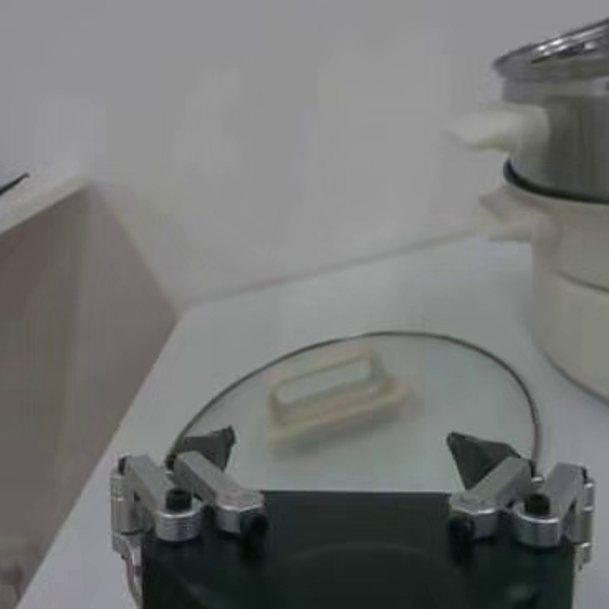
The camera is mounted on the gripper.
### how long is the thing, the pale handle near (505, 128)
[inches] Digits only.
2.3

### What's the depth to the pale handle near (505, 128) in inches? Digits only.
12.3

